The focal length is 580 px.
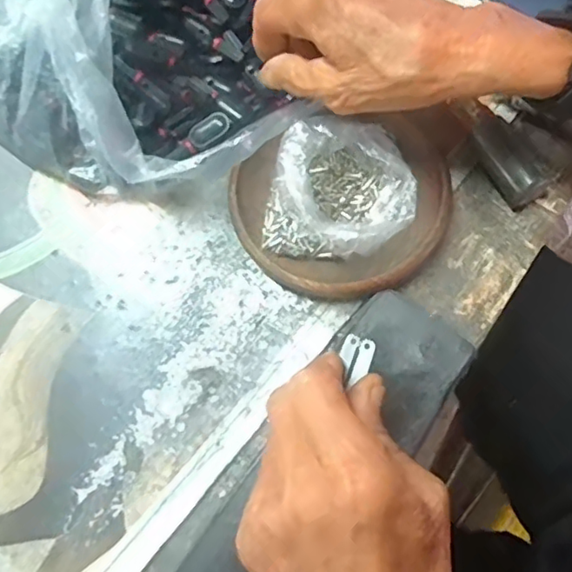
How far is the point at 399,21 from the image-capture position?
0.230 meters

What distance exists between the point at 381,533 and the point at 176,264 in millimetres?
188

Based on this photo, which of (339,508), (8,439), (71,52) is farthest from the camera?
(8,439)

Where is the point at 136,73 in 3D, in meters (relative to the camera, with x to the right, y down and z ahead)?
(-0.079, -0.116, 0.318)

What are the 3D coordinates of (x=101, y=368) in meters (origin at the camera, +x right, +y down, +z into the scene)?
(-0.090, 0.040, 0.310)

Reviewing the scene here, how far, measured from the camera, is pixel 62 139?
1.048ft

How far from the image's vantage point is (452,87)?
0.232 m

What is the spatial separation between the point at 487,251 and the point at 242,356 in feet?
0.465

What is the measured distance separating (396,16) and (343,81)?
35 millimetres

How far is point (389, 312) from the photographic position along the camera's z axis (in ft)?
0.949

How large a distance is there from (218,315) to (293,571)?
14.0cm

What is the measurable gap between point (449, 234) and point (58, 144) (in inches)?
8.48

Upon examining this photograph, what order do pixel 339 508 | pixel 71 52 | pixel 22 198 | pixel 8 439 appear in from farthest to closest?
pixel 22 198, pixel 8 439, pixel 71 52, pixel 339 508

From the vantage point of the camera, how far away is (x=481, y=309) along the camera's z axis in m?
0.297

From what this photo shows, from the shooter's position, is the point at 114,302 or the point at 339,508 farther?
the point at 114,302

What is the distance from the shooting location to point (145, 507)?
29.0 centimetres

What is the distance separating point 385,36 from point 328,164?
0.292 ft

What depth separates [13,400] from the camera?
31.0 centimetres

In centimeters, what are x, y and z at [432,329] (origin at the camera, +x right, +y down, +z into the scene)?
(7.4, 2.1, 28.6)

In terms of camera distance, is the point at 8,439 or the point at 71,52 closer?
the point at 71,52

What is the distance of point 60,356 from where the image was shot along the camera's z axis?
315 millimetres

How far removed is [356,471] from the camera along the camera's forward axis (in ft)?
0.614

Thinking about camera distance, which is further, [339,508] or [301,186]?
[301,186]
